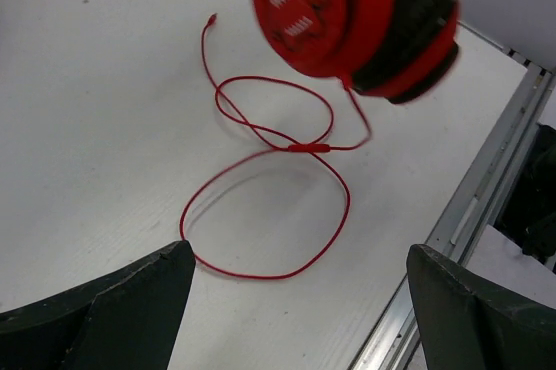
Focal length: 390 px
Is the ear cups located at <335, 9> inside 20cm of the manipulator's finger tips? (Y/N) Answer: Y
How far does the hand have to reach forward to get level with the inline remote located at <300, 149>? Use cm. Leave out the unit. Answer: 23.6
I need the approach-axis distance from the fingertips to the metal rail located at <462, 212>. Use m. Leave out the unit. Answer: 0.196
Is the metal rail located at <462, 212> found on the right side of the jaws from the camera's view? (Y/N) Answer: Y
